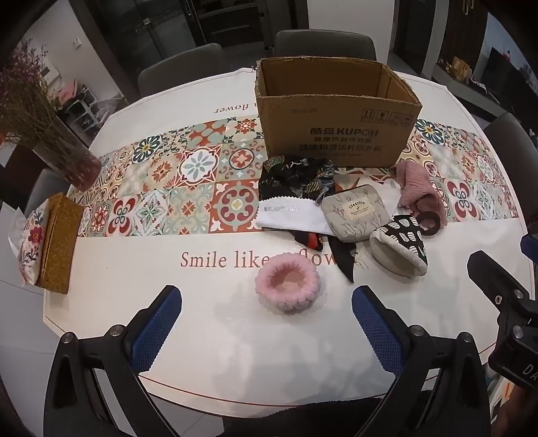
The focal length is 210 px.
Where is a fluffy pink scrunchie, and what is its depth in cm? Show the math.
Location: (288, 279)
Endpoints: (265, 262), (314, 300)
Size in the image = √((314 - 265)² + (300 - 262)²) = 62 px
True size ≈ 7.5 cm
Distance = focal length · true size / size in the image = 210 · 7.5 / 62 = 25.4 cm
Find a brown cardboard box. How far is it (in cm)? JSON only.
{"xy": [348, 111], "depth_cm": 22.3}
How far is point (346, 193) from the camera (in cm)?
29.2
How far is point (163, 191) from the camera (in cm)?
38.3
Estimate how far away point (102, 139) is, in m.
0.556
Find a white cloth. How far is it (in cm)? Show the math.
Location: (277, 213)
Endpoints: (258, 209), (324, 217)
Size in the image = √((324 - 258)² + (217 - 209)²) = 66 px
True size ≈ 9.7 cm
Distance = focal length · true size / size in the image = 210 · 9.7 / 66 = 30.9 cm
